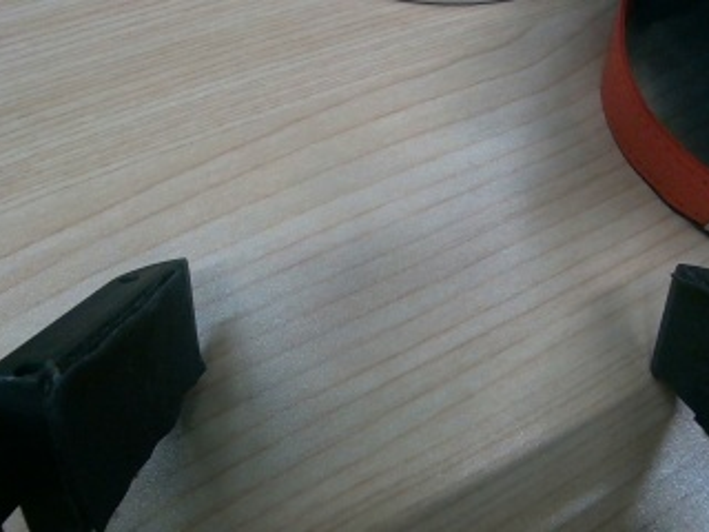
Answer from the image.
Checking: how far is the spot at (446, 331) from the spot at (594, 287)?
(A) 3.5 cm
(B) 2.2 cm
A
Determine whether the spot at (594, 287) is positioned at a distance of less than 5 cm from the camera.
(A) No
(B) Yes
A
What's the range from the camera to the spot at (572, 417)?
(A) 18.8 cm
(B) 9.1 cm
B
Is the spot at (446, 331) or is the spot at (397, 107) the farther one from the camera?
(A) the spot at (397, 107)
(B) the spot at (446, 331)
A
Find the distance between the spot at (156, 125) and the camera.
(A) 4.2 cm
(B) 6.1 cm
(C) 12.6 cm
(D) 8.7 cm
C
